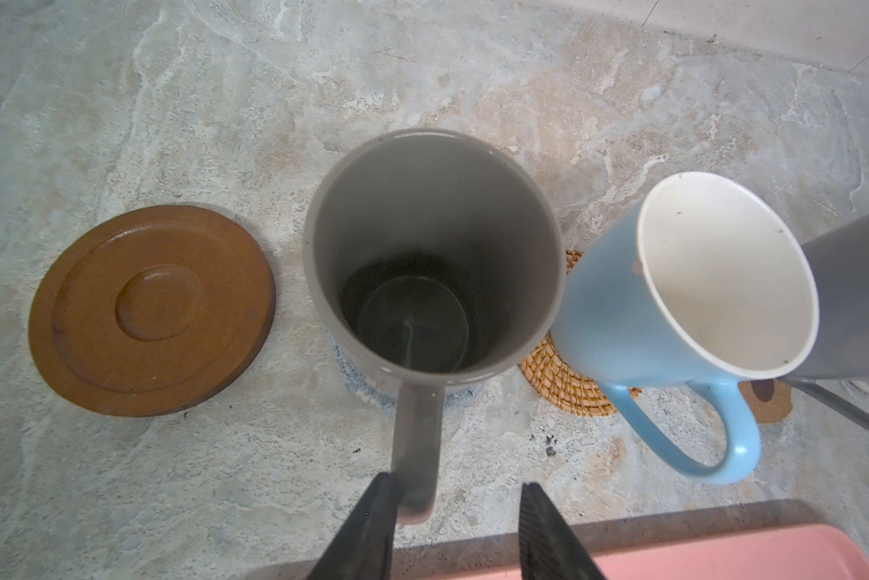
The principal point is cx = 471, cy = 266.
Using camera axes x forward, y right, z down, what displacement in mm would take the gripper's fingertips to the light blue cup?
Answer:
[71, 131, -39]
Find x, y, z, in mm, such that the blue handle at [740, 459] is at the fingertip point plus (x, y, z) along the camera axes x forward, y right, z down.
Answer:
[32, 103, 9]
